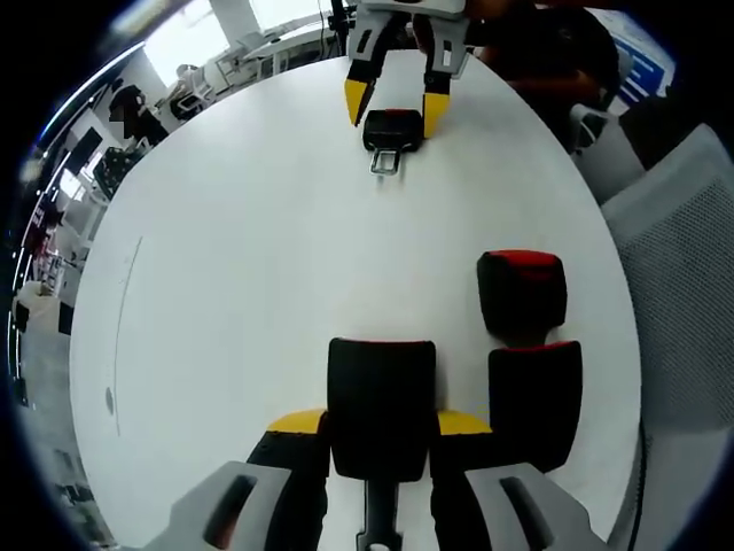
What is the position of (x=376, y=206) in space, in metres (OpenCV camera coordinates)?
(-0.002, -0.066, 0.175)

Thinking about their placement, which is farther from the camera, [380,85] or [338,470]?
[380,85]

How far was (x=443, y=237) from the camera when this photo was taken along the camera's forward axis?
16.1 centimetres

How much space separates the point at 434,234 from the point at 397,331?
0.071m

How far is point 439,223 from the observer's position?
16.4 centimetres

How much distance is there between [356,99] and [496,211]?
153 millimetres

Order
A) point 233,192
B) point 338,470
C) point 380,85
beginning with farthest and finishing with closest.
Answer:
point 380,85 → point 233,192 → point 338,470

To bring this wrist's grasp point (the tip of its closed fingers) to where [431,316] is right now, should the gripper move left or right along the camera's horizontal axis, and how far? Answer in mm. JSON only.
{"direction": "right", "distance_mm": 28}

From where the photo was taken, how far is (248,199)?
0.201m

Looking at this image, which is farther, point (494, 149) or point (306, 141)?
point (306, 141)

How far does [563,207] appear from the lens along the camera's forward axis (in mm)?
157

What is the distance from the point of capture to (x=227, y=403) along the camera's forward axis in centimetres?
14.1

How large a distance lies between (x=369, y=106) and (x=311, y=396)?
0.307 m

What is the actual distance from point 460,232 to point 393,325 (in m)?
0.080

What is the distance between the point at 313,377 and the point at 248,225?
0.472ft

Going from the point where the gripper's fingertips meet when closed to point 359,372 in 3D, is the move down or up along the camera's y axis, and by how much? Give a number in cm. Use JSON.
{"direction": "up", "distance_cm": 2.5}

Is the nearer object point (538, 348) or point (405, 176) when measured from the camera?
point (538, 348)

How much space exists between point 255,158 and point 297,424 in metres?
0.275

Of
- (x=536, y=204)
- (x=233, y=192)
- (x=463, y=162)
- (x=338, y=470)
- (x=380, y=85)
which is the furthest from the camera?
(x=380, y=85)

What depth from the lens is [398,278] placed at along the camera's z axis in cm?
15.5

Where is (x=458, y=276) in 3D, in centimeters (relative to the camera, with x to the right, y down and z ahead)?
(5.1, -1.1, 15.1)

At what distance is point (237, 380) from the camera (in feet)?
0.479

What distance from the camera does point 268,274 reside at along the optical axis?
16.9 cm

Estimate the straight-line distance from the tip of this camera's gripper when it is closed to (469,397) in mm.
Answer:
50

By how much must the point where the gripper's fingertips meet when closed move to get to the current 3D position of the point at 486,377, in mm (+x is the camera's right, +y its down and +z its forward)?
(60, -9, 13)

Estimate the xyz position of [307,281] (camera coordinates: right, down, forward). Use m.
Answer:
(-0.049, -0.008, 0.162)

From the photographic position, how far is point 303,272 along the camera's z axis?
165 millimetres
